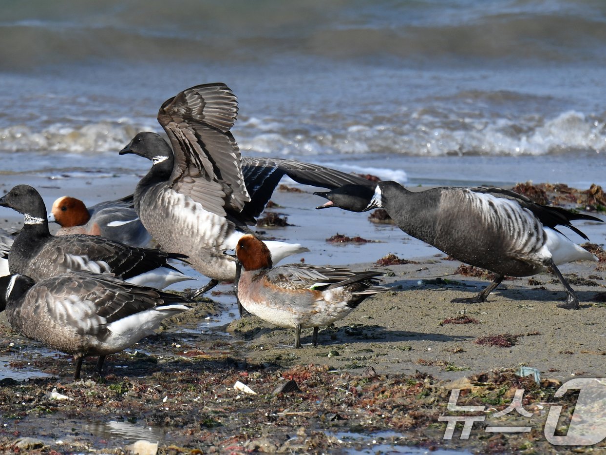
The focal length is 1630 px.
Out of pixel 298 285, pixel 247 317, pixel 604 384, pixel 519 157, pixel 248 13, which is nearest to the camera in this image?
pixel 604 384

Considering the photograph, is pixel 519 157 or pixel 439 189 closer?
pixel 439 189

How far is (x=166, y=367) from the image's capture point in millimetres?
11969

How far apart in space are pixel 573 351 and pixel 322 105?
27.4m

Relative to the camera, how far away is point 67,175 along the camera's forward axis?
27268mm

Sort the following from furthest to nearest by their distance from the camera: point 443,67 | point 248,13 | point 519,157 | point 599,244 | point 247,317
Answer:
point 248,13, point 443,67, point 519,157, point 599,244, point 247,317

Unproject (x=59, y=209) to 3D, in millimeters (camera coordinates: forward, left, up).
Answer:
(19010, 2852, 205)

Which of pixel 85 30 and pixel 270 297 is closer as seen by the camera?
pixel 270 297

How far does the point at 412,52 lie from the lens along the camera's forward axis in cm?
5050

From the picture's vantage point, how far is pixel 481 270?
18359 mm

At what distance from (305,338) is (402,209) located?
2.14m

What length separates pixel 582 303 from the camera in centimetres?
1486

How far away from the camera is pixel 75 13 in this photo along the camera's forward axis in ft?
182

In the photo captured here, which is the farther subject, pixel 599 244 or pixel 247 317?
pixel 599 244

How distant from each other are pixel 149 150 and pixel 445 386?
9286 millimetres

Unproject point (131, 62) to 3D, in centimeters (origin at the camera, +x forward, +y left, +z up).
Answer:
(4824, 510, 490)

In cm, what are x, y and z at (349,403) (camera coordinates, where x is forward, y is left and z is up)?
(987, -28, -106)

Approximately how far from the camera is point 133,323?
452 inches

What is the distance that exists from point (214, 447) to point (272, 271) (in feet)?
14.5

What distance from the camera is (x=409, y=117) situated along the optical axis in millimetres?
36456

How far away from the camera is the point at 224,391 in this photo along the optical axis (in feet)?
34.6

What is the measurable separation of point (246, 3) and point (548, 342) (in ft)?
154

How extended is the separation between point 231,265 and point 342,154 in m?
16.9
